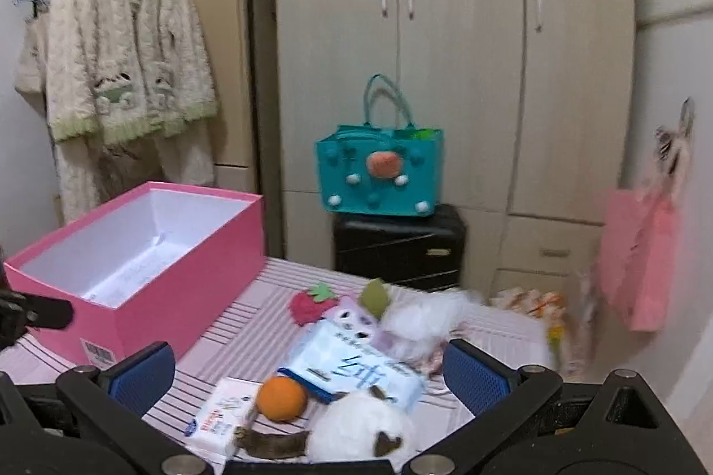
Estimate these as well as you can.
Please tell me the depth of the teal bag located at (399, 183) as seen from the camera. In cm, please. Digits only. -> 100.8
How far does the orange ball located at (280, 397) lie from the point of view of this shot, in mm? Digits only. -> 347
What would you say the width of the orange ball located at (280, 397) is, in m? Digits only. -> 0.043
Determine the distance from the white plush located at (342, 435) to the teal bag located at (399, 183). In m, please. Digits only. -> 0.814
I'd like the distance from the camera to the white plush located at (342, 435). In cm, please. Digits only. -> 27.7
